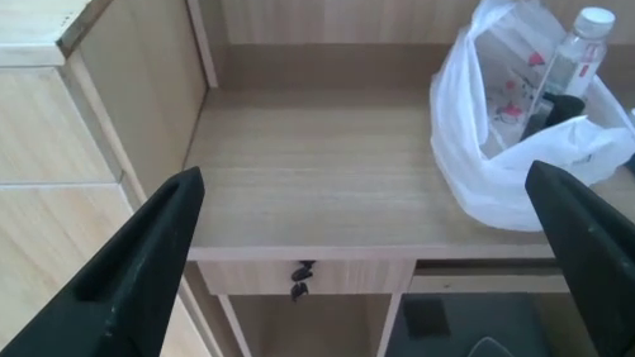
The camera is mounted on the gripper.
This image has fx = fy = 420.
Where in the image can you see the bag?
(484,182)

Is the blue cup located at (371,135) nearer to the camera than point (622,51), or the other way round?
blue cup not found

